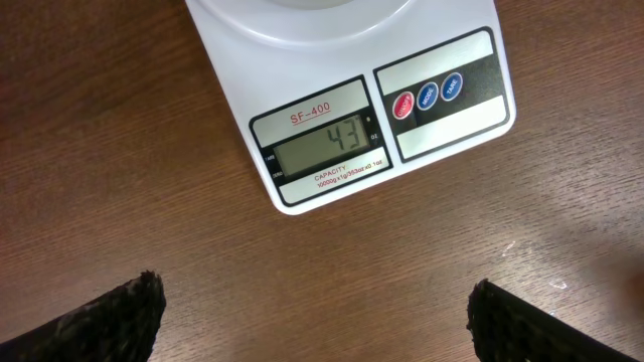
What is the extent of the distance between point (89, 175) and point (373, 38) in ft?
0.628

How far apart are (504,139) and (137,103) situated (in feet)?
0.758

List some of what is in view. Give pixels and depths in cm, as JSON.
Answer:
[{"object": "scale", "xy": [443, 136], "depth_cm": 19.0}]

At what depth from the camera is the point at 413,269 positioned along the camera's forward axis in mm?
219

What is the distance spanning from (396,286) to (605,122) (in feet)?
0.562

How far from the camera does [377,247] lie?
216mm

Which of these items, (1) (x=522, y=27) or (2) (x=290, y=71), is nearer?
(2) (x=290, y=71)

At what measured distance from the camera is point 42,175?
20.3 centimetres

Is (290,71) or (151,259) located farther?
(151,259)

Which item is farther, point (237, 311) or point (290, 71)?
point (237, 311)

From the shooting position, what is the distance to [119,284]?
215 mm

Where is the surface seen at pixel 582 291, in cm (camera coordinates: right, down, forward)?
(18.0, 7.6, 22.4)

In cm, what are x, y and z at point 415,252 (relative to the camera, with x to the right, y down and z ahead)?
(6.1, 4.7, 21.7)

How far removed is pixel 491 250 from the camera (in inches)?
8.59

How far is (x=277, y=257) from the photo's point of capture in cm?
21.5

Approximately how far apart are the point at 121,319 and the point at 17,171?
0.628ft

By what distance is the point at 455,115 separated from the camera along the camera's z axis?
18.7 cm

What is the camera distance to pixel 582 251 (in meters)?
0.220
